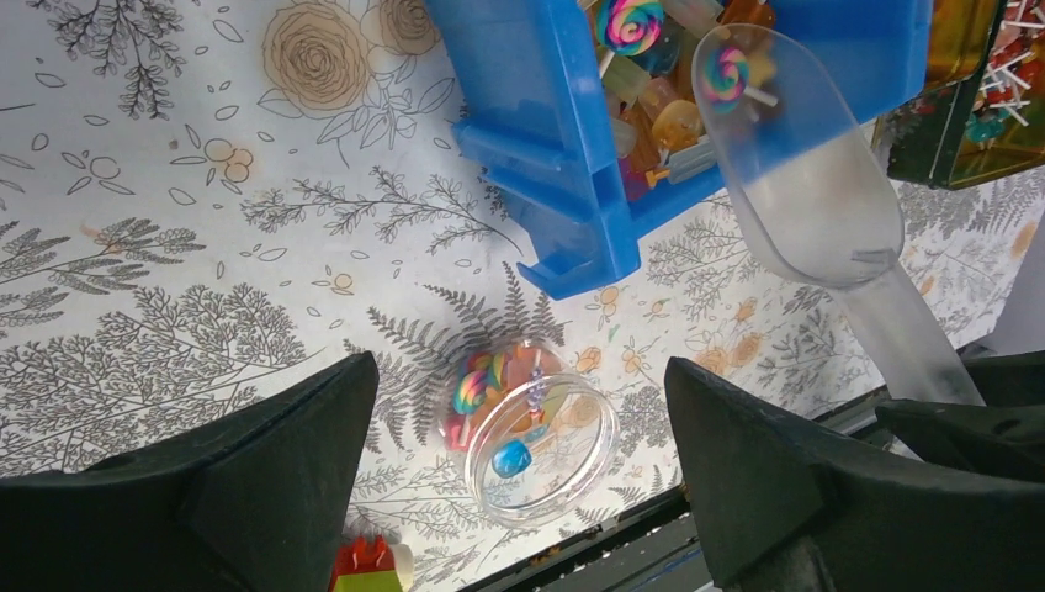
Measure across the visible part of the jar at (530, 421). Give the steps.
True span ≈ 8.6 cm
Edges: (468, 490), (573, 374)
Span in the image = √((573 - 468)² + (490 - 374)²) = 156 px
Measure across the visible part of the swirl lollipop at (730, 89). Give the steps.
True span ≈ 2.0 cm
Edges: (712, 102), (749, 76)
Span in the image = √((749 - 712)² + (102 - 76)²) = 45 px
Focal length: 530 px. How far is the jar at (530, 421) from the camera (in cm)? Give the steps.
Depth = focal length · true span / span in the image = 530 · 8.6 / 156 = 29.2 cm
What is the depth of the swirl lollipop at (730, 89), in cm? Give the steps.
Depth = focal length · true span / span in the image = 530 · 2.0 / 45 = 23.6 cm
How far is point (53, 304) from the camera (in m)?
0.194
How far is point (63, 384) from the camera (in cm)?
20.6
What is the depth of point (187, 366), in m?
0.225
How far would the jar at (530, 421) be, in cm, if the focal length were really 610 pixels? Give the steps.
Depth = focal length · true span / span in the image = 610 · 8.6 / 156 = 33.6 cm
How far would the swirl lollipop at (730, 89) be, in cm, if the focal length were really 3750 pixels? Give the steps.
Depth = focal length · true span / span in the image = 3750 · 2.0 / 45 = 166.7 cm
